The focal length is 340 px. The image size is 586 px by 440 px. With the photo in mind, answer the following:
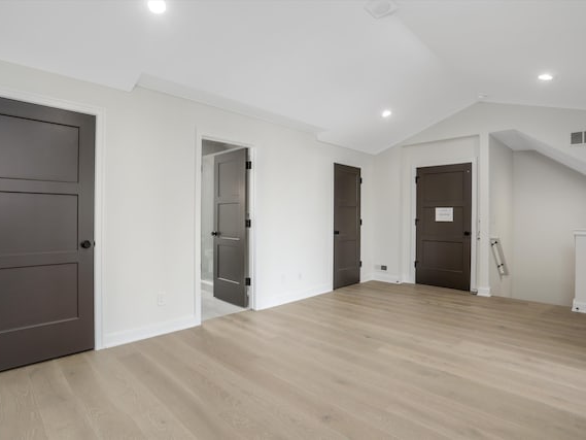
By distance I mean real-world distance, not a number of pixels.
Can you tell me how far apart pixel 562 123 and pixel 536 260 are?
9.12ft

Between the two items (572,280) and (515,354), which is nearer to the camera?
(515,354)

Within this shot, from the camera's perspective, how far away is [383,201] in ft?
22.2

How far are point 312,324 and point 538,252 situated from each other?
16.5ft

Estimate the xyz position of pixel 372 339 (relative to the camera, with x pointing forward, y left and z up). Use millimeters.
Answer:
(3568, -839, -1266)

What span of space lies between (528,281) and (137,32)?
294 inches

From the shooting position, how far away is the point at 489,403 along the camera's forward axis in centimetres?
233

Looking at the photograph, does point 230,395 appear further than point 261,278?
No

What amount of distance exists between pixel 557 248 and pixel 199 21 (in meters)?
6.94

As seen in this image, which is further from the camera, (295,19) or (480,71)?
(480,71)

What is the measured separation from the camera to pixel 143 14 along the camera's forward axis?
2.62 metres

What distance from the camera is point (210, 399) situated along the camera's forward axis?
236 centimetres

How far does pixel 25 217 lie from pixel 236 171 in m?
2.54

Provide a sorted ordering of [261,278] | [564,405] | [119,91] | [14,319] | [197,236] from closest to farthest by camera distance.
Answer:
[564,405] → [14,319] → [119,91] → [197,236] → [261,278]

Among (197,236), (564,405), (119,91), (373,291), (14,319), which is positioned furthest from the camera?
(373,291)

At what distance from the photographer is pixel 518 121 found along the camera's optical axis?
17.1 feet

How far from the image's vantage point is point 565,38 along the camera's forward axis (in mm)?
3011

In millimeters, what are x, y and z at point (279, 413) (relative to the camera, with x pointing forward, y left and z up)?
(2200, 88, -1269)

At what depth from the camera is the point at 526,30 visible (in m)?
3.03

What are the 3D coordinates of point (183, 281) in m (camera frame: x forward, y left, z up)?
(3.85, 1.25, -0.71)

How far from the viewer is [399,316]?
438cm

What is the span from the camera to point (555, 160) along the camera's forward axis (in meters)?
5.81

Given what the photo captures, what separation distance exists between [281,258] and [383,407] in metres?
2.90
